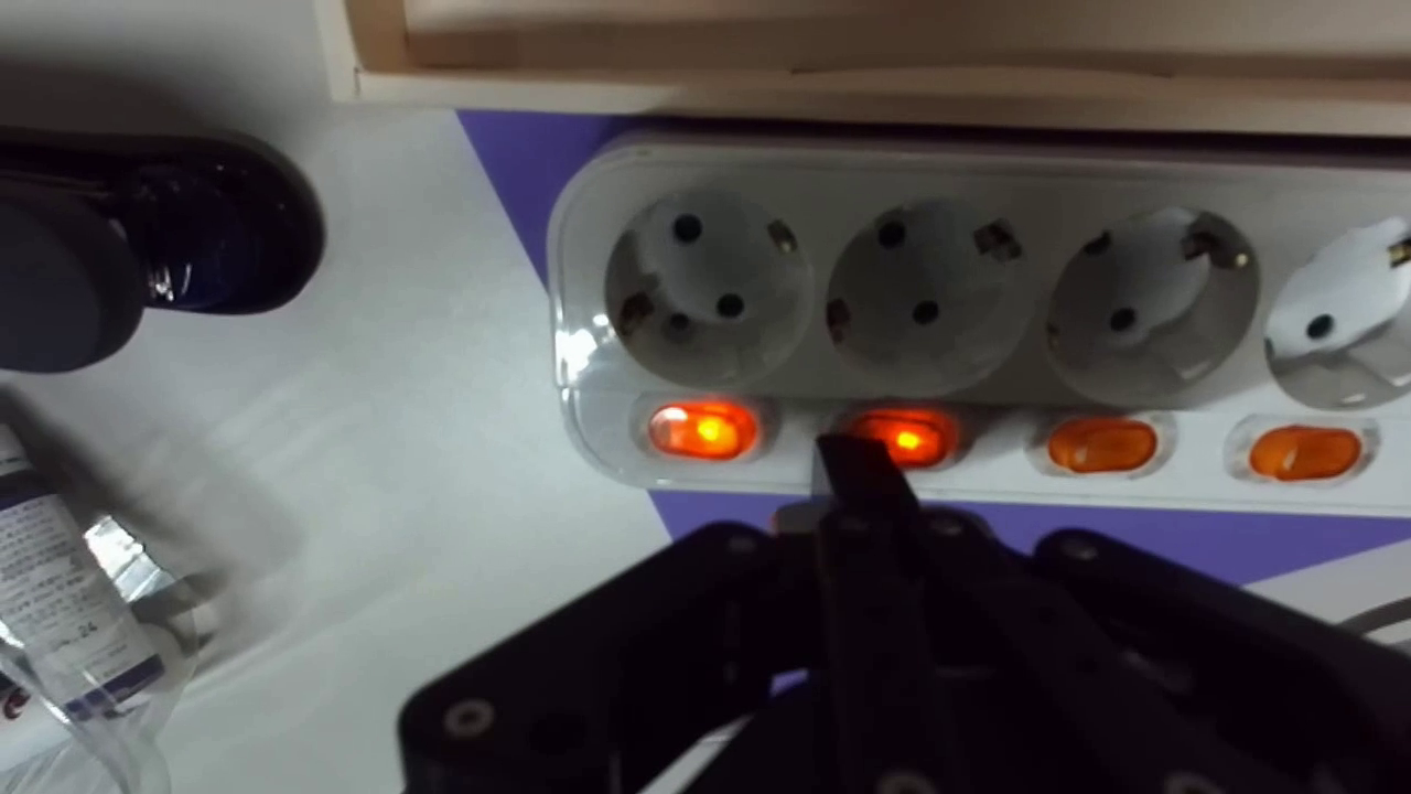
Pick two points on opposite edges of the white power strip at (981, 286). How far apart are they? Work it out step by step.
Actual span ≈ 7.4 cm
Endpoints: (975, 500), (986, 146)
Span in the image = √((986 - 975)² + (500 - 146)²) = 354 px
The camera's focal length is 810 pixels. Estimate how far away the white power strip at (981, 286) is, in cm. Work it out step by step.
Depth = focal length · actual span / span in the image = 810 · 7.4 / 354 = 16.9 cm
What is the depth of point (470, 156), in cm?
18.3
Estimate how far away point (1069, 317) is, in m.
0.171
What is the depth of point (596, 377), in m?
0.165
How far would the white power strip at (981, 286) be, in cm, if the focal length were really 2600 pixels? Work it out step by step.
Depth = focal length · actual span / span in the image = 2600 · 7.4 / 354 = 54.4 cm
